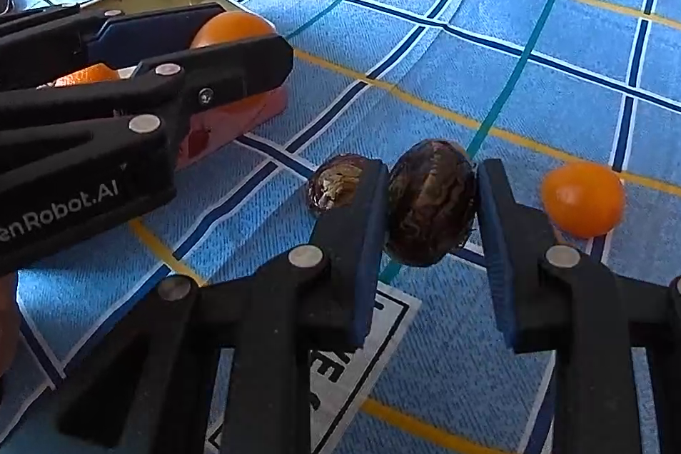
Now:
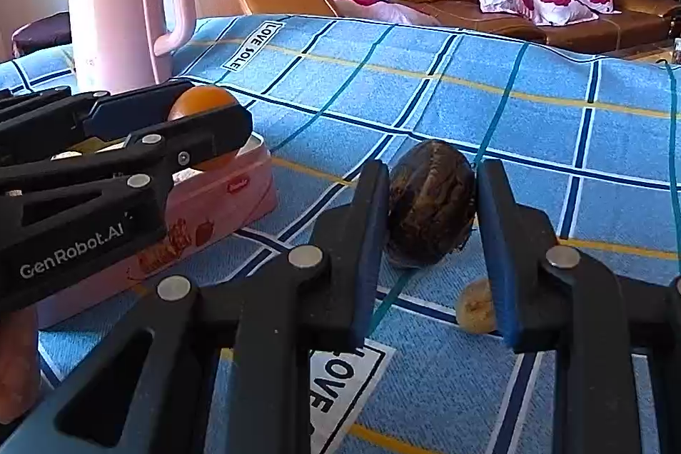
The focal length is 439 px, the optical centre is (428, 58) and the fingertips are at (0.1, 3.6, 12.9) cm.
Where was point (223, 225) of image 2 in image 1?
[222, 131]
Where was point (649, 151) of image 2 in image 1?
out of view
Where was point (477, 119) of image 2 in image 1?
[522, 17]
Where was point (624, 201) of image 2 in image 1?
out of view
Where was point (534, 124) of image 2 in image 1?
[584, 30]
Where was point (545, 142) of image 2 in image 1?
[596, 52]
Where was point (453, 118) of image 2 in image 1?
[495, 12]
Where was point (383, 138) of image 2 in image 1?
[414, 29]
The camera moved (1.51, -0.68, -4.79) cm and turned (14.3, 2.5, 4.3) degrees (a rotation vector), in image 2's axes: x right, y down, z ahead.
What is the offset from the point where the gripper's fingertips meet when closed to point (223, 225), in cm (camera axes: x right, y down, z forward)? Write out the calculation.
Same point in image 1: (222, 131)
Lens distortion: too large to triangulate
Estimated depth ≈ 23.6 cm
Right of the camera ≈ -12.7 cm
Down from the camera ≈ 10.3 cm
Offset = (right, down, depth) − fingertips = (-12.7, 10.3, 23.6) − (0.1, 3.6, 12.9) = (-12.8, 6.7, 10.7) cm
Between the fingers? no
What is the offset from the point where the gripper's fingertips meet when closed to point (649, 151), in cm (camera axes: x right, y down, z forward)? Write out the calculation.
Same point in image 1: out of view, so can't triangulate
Estimated depth ≈ 32.5 cm
Right of the camera ≈ 18.3 cm
Down from the camera ≈ 7.7 cm
Offset = (right, down, depth) − fingertips = (18.3, 7.7, 32.5) − (0.1, 3.6, 12.9) = (18.2, 4.1, 19.6) cm
Between the fingers? no
